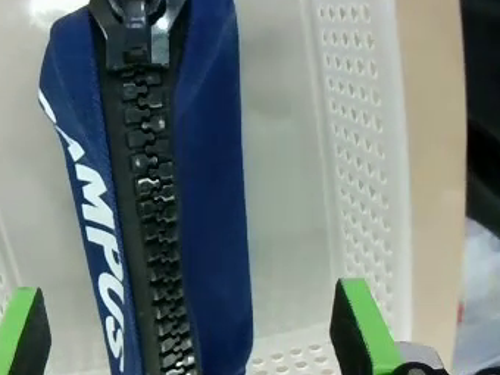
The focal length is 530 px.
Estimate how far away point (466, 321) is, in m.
1.398
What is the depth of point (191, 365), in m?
0.201
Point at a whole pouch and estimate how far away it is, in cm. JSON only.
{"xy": [138, 83], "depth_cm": 17.5}
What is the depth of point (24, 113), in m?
0.265
